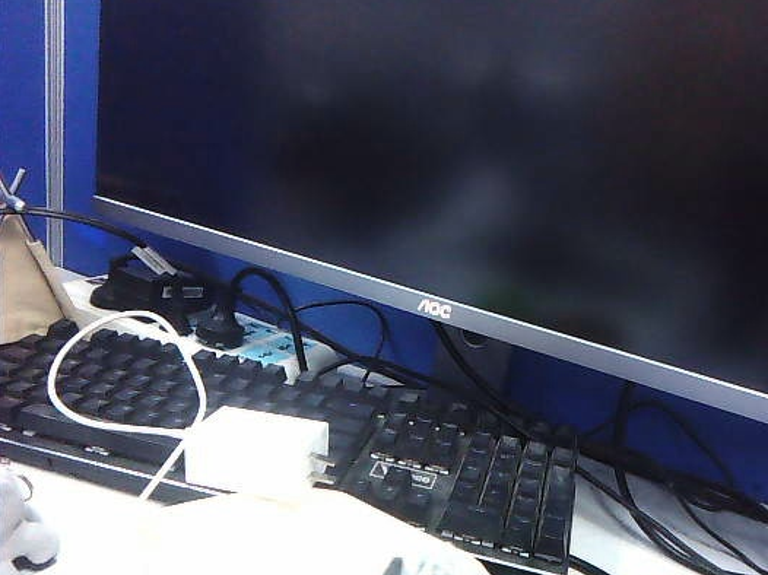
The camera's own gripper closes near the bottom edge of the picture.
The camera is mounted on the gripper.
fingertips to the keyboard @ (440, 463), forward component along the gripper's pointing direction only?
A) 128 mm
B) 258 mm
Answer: B
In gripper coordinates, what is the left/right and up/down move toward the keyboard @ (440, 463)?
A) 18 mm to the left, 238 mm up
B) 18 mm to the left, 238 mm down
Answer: B
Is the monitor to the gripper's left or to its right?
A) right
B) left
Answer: A
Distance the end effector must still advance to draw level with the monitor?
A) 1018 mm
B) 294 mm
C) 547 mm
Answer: B
